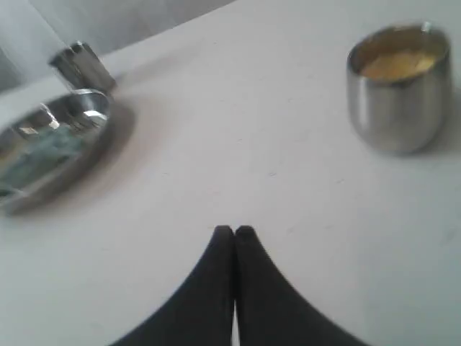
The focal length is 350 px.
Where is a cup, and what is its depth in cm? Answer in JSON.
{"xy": [398, 94], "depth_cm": 24.1}
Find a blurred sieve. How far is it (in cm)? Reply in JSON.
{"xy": [51, 143], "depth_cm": 48.5}
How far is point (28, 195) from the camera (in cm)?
39.7
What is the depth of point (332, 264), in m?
0.254
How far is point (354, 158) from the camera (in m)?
0.309
